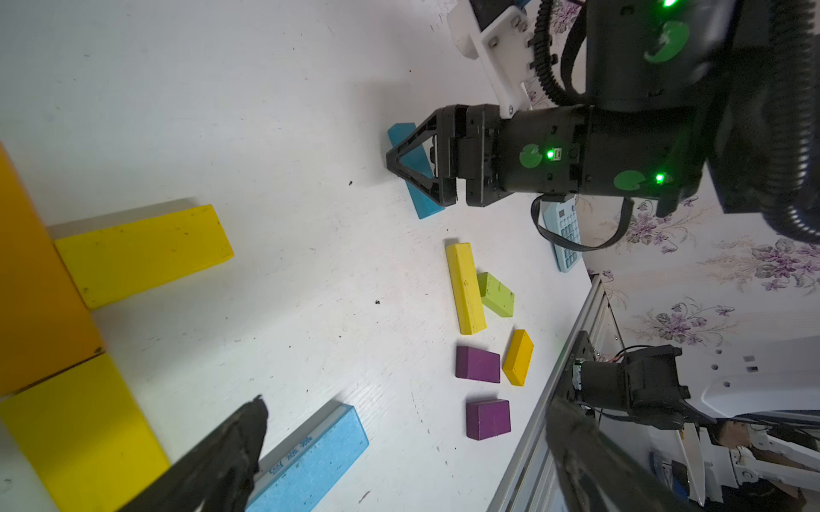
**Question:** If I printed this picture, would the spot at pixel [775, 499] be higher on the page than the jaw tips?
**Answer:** No

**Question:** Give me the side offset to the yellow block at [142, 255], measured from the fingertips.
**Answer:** Left 0.124 meters

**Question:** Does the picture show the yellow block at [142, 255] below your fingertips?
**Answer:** No

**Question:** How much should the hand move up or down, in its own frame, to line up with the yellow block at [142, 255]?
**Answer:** Up 0.025 meters

